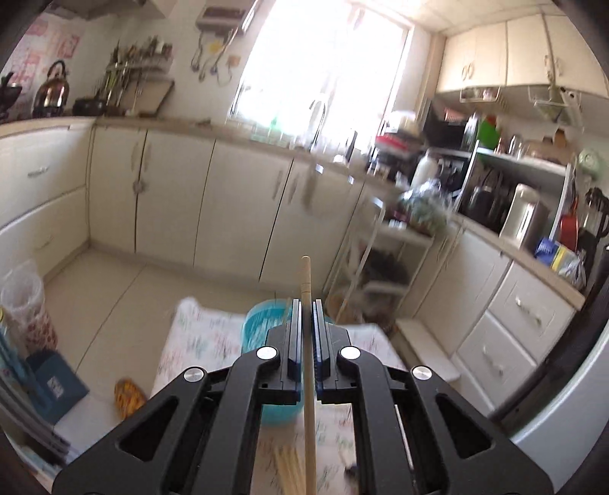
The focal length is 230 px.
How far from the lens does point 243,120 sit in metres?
1.392

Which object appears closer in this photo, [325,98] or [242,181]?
[242,181]

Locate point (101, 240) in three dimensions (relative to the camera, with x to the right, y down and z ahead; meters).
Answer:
(-1.190, -0.040, 1.004)

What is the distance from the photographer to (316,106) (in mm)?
1428

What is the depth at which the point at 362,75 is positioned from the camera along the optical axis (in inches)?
54.73

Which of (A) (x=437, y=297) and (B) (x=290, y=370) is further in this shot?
(A) (x=437, y=297)

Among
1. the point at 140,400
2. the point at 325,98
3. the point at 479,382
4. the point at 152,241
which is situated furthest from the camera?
the point at 325,98

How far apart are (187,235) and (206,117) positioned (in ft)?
2.768

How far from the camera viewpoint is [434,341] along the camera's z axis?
873 millimetres

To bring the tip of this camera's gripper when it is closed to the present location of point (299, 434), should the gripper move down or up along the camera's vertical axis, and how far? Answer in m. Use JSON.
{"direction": "down", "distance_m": 0.249}

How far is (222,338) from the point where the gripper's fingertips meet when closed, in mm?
344

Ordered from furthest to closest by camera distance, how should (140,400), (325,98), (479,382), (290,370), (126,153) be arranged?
(325,98) → (126,153) → (479,382) → (140,400) → (290,370)

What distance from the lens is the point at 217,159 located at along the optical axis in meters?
0.969

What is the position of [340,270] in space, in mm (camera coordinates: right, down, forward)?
(197, 120, 1218)

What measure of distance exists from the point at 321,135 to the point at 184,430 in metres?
1.717

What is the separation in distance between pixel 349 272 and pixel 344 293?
0.345ft

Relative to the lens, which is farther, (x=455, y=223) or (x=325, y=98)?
(x=325, y=98)

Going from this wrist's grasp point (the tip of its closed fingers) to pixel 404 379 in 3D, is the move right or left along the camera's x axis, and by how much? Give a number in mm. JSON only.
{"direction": "right", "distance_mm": 37}

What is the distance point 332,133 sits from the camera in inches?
60.95

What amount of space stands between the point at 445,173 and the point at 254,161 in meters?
1.063

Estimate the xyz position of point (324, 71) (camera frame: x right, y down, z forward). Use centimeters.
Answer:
(15.7, -127.5, 134.7)

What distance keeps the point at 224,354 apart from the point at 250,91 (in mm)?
1604

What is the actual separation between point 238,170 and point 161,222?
1.594 feet

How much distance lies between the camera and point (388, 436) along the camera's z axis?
42 millimetres

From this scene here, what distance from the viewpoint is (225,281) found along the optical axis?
4.132ft

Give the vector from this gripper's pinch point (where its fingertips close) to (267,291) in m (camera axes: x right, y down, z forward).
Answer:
(-0.206, 0.217, 1.191)

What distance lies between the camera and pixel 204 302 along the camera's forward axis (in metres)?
1.076
